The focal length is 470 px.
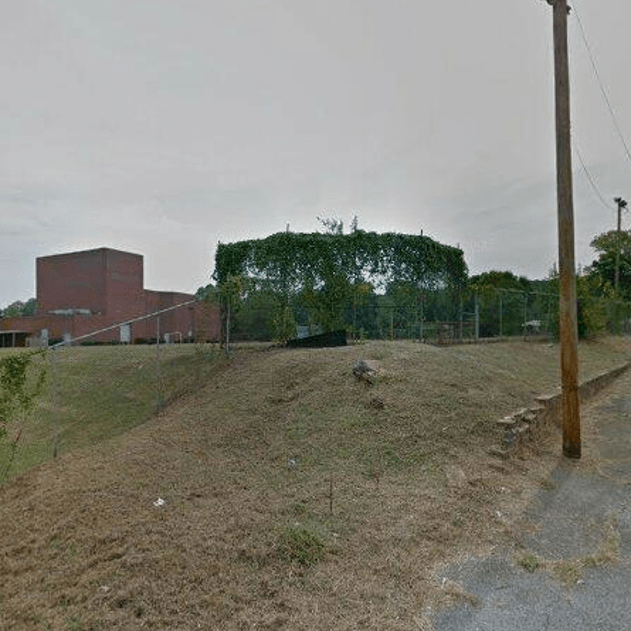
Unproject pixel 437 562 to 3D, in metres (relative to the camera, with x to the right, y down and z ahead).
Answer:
(1.00, 2.03, 3.72)

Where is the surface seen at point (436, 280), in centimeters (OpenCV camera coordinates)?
(475, -133, 1864)

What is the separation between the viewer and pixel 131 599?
309 centimetres

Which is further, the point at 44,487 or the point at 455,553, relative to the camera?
the point at 44,487

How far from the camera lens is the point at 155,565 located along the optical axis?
11.4 ft

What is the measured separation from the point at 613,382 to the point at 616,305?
686 inches

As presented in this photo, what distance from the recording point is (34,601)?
317cm

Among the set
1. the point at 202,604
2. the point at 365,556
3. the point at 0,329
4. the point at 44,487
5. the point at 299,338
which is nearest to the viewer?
the point at 202,604

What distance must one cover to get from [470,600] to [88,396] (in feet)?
36.2

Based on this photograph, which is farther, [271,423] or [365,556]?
[271,423]

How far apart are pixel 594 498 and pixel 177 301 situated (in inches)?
2547

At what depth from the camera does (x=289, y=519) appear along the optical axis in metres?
4.24

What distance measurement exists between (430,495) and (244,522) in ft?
6.64

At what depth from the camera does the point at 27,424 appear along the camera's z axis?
9904 mm

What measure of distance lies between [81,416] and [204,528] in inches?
297

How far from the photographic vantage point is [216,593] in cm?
314

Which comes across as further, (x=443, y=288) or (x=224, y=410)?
(x=443, y=288)

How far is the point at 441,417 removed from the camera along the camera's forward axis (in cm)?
709

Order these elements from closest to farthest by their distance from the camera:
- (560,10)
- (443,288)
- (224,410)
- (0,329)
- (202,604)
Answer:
(202,604) → (560,10) → (224,410) → (443,288) → (0,329)

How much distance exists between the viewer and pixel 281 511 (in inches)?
175

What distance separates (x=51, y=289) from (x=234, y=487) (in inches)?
2369

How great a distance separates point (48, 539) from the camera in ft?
13.3

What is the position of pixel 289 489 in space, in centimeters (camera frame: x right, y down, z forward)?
(-28, 194, 505)
